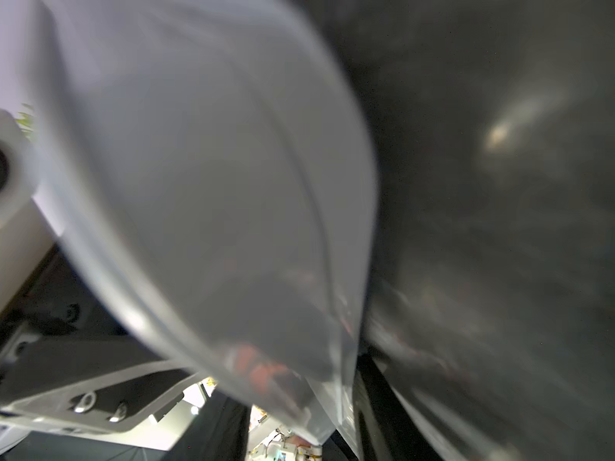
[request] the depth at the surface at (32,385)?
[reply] About 3.6 inches.
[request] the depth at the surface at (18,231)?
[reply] About 3.8 inches.
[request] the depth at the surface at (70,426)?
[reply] About 4.0 inches.
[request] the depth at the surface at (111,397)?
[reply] About 4.3 inches.
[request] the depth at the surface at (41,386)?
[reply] About 3.6 inches.
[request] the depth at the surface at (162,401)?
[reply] About 4.6 inches.
